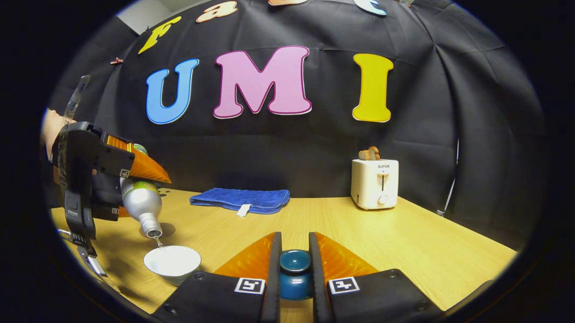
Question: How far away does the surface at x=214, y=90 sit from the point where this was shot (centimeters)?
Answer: 59.0 cm.

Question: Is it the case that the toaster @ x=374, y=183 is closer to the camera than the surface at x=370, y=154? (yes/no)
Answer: Yes.

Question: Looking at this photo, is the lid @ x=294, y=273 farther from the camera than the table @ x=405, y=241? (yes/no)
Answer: No.

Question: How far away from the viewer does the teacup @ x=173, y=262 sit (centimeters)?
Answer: 14.4 cm.

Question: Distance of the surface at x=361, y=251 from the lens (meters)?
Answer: 0.252 m.

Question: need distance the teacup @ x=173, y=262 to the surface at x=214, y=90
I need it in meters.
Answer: 0.663 m.

